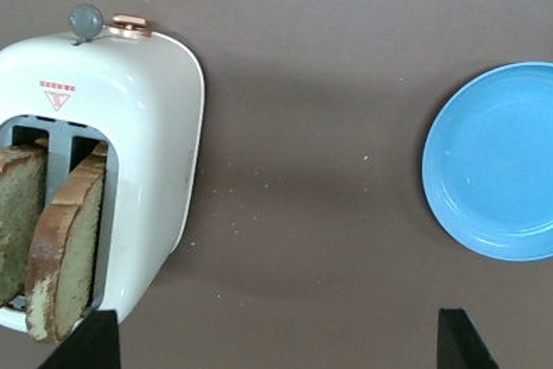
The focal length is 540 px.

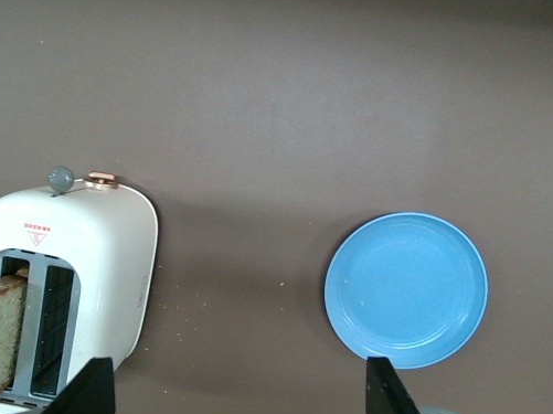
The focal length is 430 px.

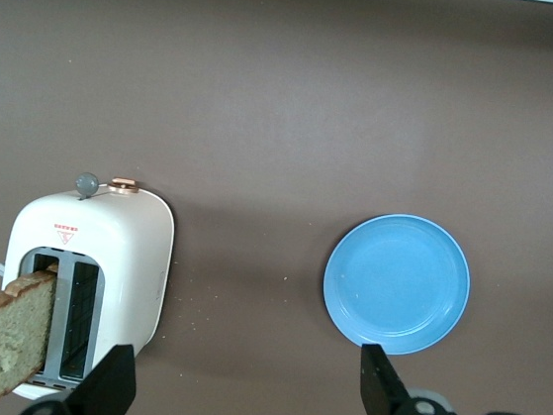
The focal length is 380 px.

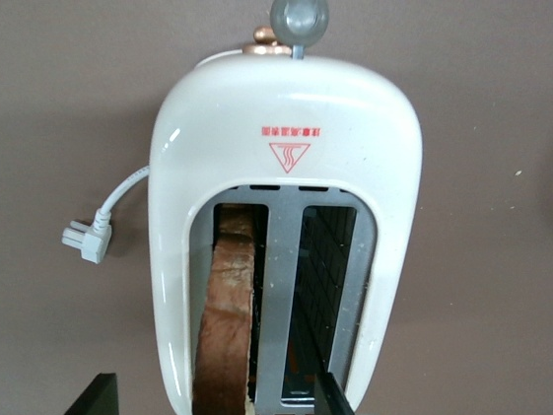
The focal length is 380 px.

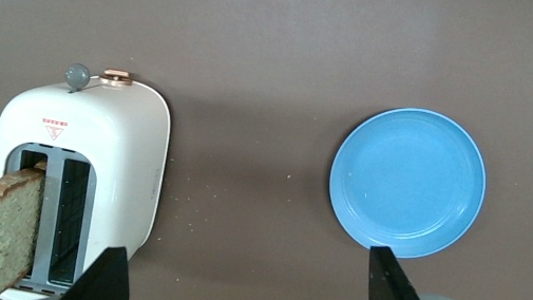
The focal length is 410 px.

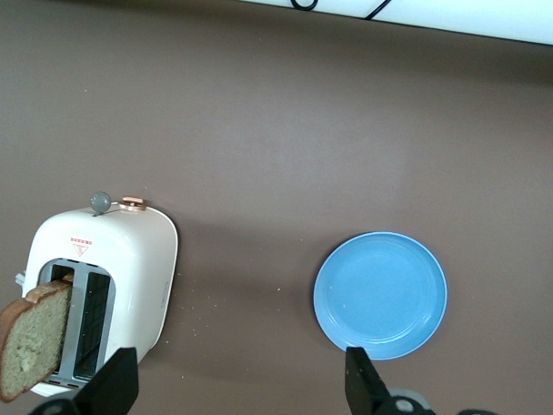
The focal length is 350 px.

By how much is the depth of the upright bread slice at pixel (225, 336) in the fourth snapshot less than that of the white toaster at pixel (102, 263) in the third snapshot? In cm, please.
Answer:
24.6
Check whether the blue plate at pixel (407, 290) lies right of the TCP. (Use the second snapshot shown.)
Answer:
Yes
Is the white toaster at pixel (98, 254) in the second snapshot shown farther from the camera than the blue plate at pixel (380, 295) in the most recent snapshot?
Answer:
No
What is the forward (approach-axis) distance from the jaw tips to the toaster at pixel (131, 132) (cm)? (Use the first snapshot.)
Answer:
20.6
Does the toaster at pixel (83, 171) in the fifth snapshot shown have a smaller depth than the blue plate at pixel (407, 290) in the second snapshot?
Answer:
Yes
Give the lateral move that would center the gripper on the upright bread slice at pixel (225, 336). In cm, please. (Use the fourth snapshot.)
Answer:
0.5 to the right
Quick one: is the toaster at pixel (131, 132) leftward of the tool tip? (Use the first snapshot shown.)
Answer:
Yes
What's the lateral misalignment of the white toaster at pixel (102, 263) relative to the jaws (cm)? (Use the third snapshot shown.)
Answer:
16.0 to the left
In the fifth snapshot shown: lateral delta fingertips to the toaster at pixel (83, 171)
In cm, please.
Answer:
18.0 to the left
